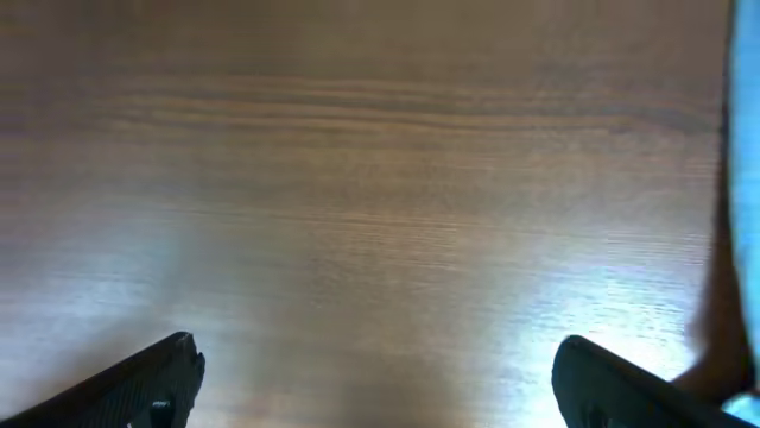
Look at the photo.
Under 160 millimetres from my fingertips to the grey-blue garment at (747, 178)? no
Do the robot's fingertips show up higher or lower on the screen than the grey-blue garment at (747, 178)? lower
